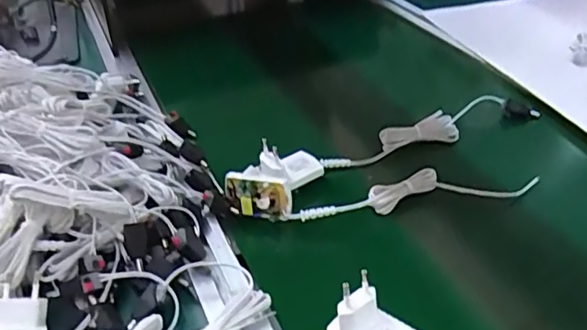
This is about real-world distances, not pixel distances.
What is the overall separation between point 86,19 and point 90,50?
0.155 m

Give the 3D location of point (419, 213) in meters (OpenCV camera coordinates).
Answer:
(0.117, 0.045, 0.509)

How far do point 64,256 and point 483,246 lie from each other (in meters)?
0.374

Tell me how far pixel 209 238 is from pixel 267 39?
795 mm

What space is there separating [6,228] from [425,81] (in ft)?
2.778

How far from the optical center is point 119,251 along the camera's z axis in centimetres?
44.3

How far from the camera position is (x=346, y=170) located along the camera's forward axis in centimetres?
54.9

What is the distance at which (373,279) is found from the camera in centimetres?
52.1

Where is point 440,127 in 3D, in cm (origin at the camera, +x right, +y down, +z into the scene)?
(15.6, -4.0, 58.1)

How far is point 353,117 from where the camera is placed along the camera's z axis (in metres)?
1.080

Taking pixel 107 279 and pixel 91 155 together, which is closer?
pixel 107 279

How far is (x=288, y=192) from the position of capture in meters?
0.485

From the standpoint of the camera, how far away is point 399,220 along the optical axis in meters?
0.505

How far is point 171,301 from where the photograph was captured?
40.4 cm

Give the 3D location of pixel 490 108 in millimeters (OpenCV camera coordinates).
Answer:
(224, -64, 621)

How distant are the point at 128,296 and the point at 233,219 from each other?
4.47 inches

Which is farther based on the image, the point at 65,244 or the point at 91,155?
the point at 91,155

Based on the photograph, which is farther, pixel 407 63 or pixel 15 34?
pixel 407 63

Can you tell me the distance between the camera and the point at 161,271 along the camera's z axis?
412 millimetres

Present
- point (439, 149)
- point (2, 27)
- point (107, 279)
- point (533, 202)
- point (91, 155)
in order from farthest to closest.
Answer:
point (2, 27) → point (439, 149) → point (533, 202) → point (91, 155) → point (107, 279)

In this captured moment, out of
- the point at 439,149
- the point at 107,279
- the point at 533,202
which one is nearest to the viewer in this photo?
the point at 107,279

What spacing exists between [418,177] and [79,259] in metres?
0.300

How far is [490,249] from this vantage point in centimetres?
52.7
